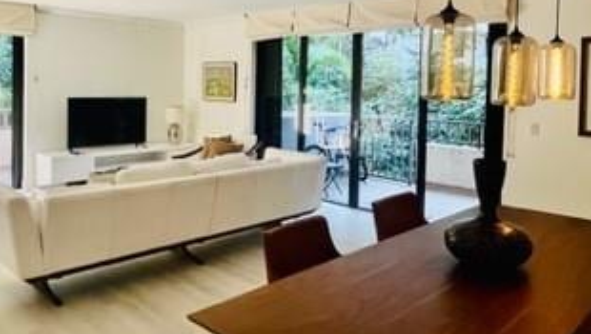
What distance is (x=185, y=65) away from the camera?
795 cm

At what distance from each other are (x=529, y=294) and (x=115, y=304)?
2611 millimetres

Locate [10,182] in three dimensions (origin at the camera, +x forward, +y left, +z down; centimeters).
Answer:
(667, 364, 17)

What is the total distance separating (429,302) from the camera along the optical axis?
6.05 ft

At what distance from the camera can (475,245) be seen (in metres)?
2.09

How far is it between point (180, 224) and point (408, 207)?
1.83 metres

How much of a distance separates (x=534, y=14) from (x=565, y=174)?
1.38 metres

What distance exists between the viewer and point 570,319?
5.69 ft

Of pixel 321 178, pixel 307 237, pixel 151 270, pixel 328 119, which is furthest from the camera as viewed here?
pixel 328 119

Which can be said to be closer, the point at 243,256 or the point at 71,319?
the point at 71,319

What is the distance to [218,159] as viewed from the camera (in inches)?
182

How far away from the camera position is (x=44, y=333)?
3145mm

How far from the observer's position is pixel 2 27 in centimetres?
591

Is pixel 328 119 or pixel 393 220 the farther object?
pixel 328 119

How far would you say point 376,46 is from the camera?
5945 mm

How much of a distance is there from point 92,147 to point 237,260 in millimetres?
3468

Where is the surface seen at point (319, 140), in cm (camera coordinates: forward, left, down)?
(664, -28, -36)

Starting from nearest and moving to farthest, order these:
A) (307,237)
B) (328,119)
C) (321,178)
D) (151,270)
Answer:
(307,237) < (151,270) < (321,178) < (328,119)

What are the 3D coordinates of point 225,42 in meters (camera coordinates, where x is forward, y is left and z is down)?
(7.24, 0.99, -1.76)

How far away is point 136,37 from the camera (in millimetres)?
7335

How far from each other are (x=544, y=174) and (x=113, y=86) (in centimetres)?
547

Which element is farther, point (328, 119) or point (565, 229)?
point (328, 119)

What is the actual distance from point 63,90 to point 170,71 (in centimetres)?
165
